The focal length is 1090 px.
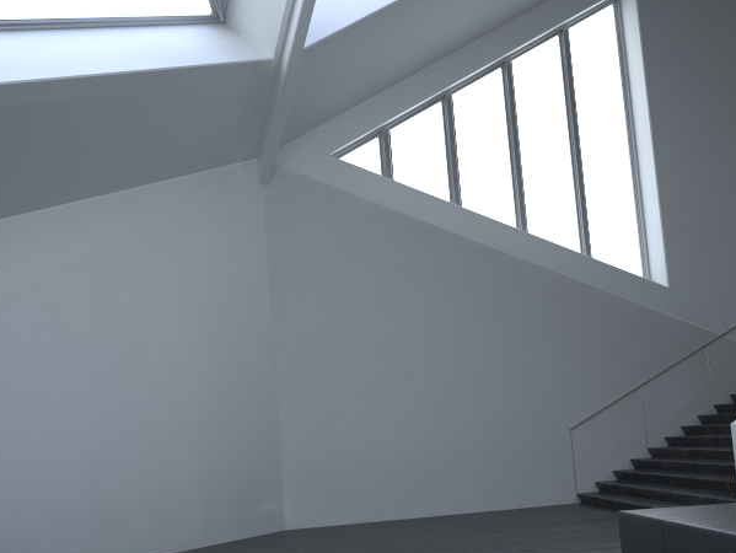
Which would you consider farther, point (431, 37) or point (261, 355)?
point (431, 37)

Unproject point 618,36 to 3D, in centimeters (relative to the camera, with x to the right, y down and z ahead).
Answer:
(483, -464, 2153)

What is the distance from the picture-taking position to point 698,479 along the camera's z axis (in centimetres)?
1548

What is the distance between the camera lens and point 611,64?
21.4 meters

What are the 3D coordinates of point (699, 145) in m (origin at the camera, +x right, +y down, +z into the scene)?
(6.25, -2.47, 21.10)

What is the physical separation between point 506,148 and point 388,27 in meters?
3.86

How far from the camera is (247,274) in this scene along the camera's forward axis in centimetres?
1704

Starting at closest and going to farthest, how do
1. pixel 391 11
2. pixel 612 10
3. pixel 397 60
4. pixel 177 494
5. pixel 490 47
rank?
1. pixel 177 494
2. pixel 391 11
3. pixel 397 60
4. pixel 490 47
5. pixel 612 10

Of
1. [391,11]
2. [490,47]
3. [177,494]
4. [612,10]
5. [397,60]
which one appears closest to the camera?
[177,494]

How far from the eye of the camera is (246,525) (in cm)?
1609

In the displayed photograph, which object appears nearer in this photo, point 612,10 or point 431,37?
point 431,37

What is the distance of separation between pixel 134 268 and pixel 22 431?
10.00 feet

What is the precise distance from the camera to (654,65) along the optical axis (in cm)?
2102

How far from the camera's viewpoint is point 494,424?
18632 mm

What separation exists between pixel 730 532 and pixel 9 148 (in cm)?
840

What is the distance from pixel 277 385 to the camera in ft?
57.0

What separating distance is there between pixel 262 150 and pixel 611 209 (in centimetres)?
720

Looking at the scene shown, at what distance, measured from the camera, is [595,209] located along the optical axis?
68.1 ft

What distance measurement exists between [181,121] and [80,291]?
9.55 ft

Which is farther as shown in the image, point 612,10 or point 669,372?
point 612,10

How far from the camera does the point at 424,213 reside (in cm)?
1880

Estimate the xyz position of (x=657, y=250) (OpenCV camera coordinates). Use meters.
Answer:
(5.36, -0.49, 20.61)

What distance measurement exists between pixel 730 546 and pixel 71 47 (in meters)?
9.12
